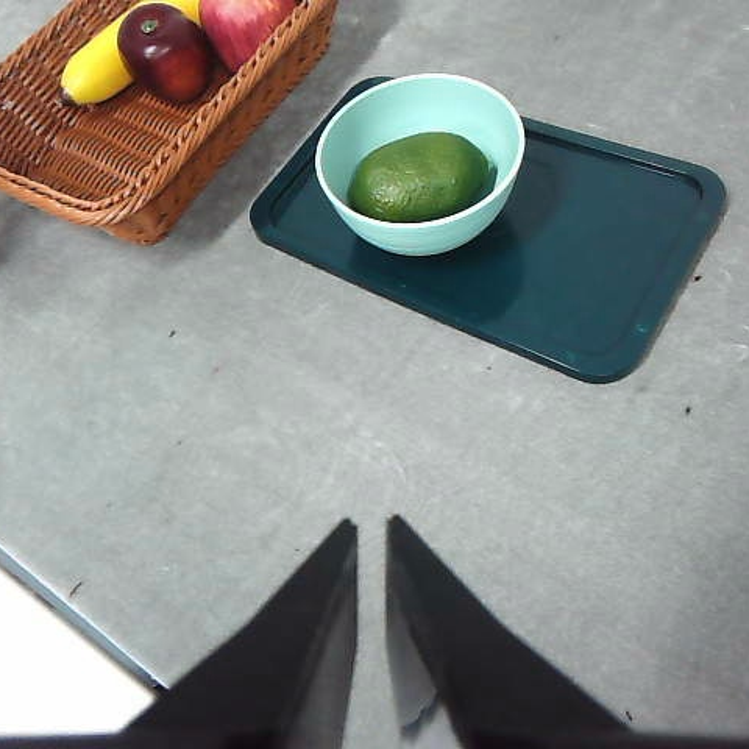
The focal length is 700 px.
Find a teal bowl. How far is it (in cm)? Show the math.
Position in the image: (495, 136)
Endpoints: (351, 230), (492, 90)
Size in pixels = sqrt((492 - 351)**2 + (230 - 90)**2) = 199 px
Physical size ~ 11.7 cm
Depth = focal length * physical size / size in pixels = 700 * 11.7 / 199 = 41.2 cm
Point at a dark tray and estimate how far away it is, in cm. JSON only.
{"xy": [606, 234], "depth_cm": 42.1}
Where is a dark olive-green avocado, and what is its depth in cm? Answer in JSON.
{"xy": [418, 175], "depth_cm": 39.9}
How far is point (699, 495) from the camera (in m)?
0.340
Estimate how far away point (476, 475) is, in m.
0.363
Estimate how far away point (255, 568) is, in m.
0.358
